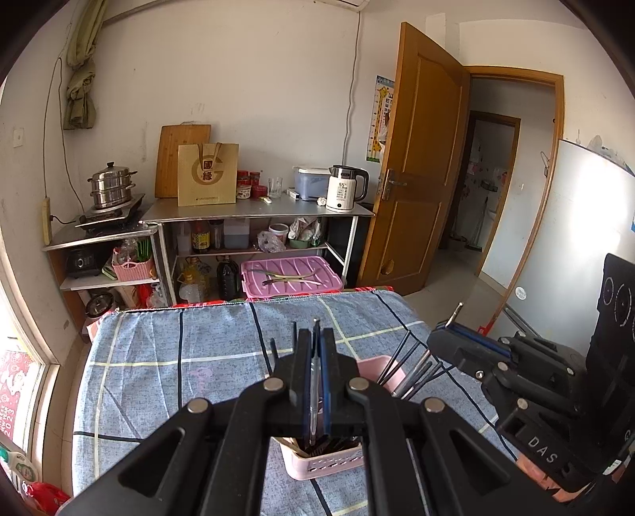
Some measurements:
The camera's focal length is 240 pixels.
Input: Estimate the distance that separates the spot at pixel column 121, row 388 and the pink ribbed bin lid located at column 305, row 266.
A) 125 cm B) 74 cm C) 212 cm
Output: A) 125 cm
Input: Find the distance between the pink ribbed bin lid located at column 305, row 266 and the camera.
A) 148 cm B) 54 cm C) 90 cm
Output: A) 148 cm
Input: closer to camera: the spot at pixel column 419, row 190 or the spot at pixel column 317, row 214?
A) the spot at pixel column 419, row 190 B) the spot at pixel column 317, row 214
Output: B) the spot at pixel column 317, row 214
Input: Depth ordering question: the spot at pixel column 437, row 330 in front of the spot at pixel column 220, row 381 relative to the camera?
A) Yes B) No
Output: A) Yes
